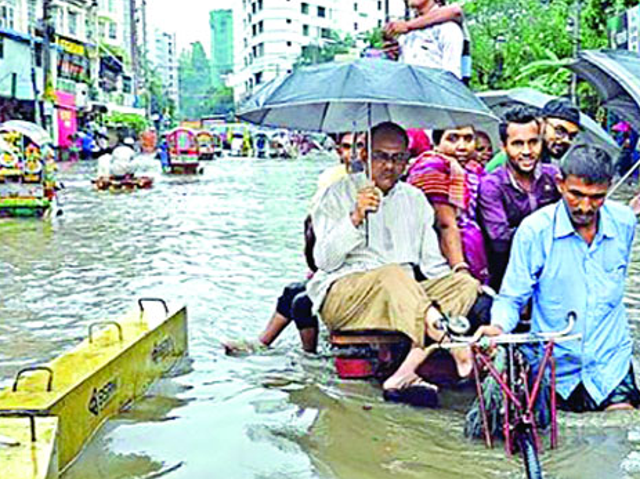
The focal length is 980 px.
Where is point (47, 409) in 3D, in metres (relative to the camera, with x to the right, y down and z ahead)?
(-1.21, 0.75, 4.32)

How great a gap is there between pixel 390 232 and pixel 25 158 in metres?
13.0

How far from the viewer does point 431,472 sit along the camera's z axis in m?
4.65

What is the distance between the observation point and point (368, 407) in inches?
222

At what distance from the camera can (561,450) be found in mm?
4891

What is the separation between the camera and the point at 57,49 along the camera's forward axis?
48.0m

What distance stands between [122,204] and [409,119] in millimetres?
14900

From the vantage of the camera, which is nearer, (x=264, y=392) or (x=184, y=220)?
(x=264, y=392)

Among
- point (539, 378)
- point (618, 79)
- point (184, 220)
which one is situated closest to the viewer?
point (539, 378)

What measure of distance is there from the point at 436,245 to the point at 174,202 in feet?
51.1

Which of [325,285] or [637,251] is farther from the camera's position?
[637,251]

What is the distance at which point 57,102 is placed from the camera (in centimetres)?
4604

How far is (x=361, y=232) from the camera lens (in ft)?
19.4

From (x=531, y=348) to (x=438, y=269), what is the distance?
3.64ft

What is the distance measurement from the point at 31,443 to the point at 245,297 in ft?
18.9

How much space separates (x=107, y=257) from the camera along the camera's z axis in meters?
12.5

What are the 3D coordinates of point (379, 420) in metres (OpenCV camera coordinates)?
(0.33, 1.00, 5.44)

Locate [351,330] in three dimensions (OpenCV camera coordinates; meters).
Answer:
(0.19, 0.54, 5.82)

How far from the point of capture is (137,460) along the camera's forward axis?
4.82m

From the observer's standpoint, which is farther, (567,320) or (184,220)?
(184,220)

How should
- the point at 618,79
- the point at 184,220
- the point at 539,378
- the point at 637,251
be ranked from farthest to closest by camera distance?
the point at 184,220
the point at 637,251
the point at 618,79
the point at 539,378

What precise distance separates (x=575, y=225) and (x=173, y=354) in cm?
293

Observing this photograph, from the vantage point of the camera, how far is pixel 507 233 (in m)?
5.98
